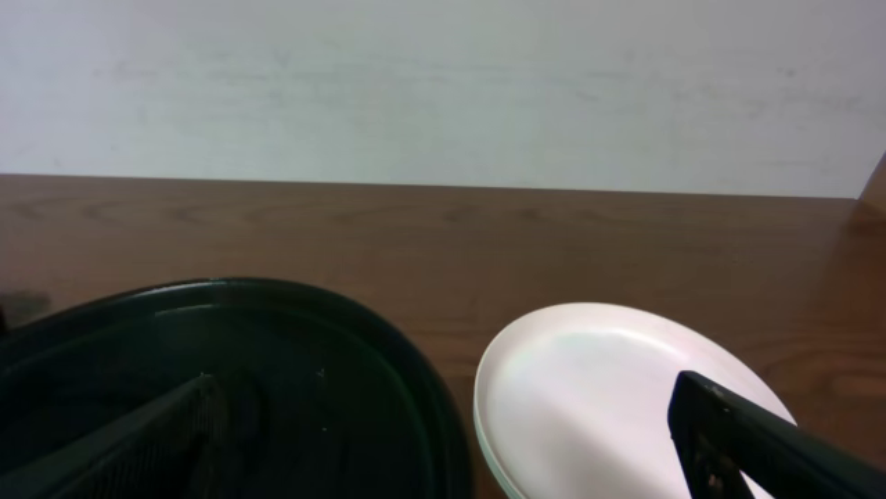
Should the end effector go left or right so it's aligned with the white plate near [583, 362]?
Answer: right
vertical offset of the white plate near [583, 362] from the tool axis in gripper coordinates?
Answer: 0.141 metres down
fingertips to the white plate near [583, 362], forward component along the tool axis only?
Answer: 0.192 metres
